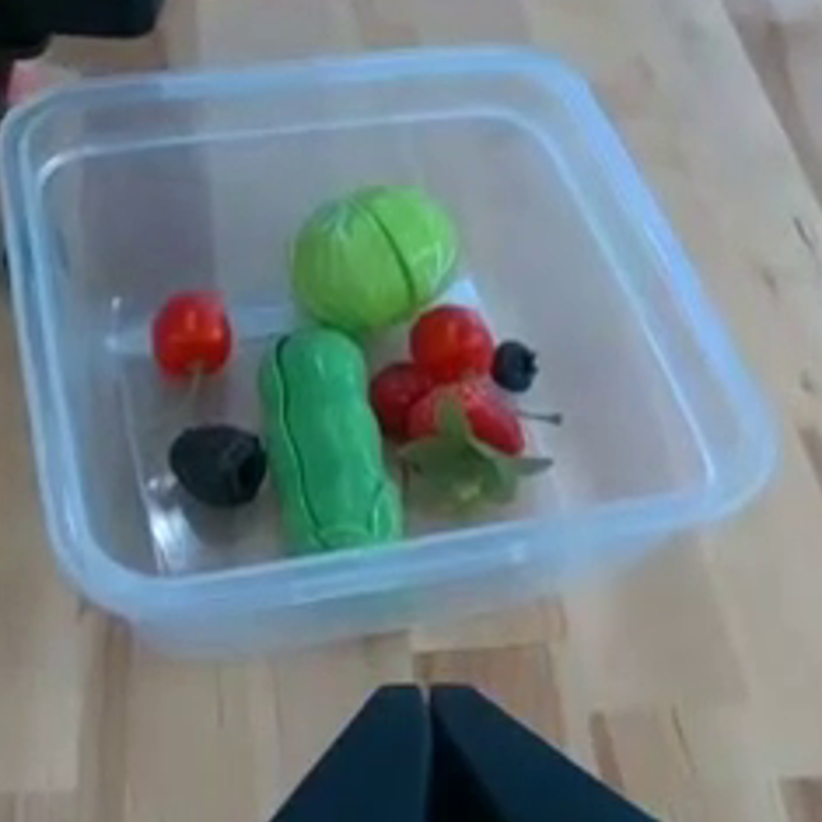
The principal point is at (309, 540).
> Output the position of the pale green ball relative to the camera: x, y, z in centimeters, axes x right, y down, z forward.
(1.3, -8.5, 33.2)
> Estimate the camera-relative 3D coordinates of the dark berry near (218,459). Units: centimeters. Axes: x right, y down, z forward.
(-3.0, -2.3, 31.7)
